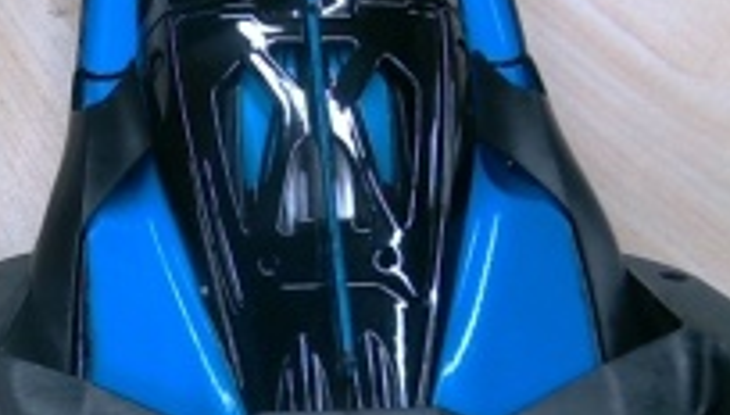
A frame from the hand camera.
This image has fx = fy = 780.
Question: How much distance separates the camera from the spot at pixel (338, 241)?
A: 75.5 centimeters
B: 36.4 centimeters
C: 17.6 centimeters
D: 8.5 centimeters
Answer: D

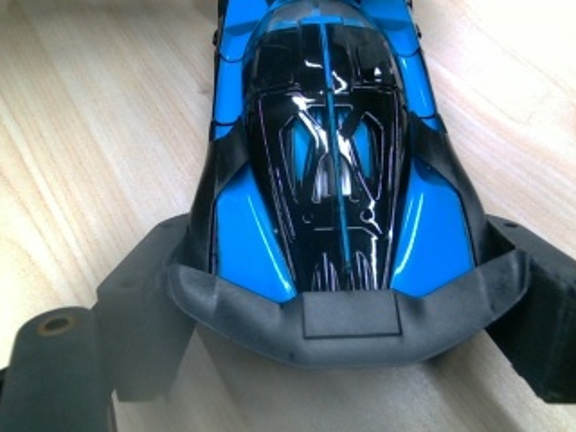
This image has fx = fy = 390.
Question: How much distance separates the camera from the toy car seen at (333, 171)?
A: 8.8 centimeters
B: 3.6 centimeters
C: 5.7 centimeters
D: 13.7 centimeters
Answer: A

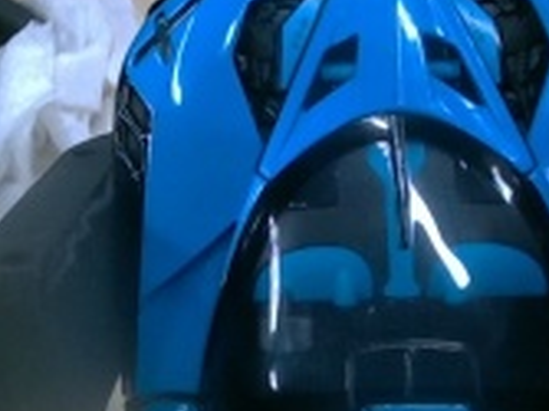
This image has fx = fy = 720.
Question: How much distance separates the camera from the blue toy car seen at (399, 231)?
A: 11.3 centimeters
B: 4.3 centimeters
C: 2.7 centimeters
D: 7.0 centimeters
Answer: D

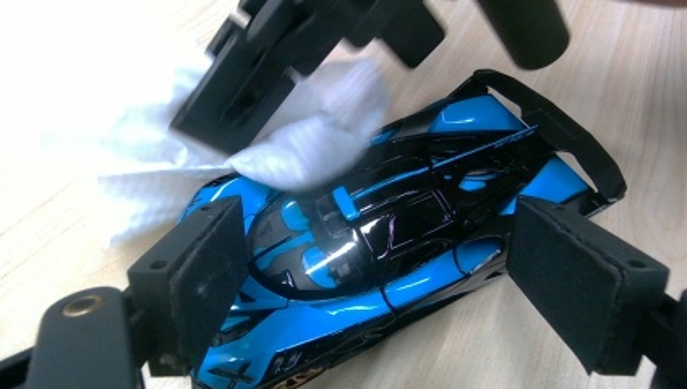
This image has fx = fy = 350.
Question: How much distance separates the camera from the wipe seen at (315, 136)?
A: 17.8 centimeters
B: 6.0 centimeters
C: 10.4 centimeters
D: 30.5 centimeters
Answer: C

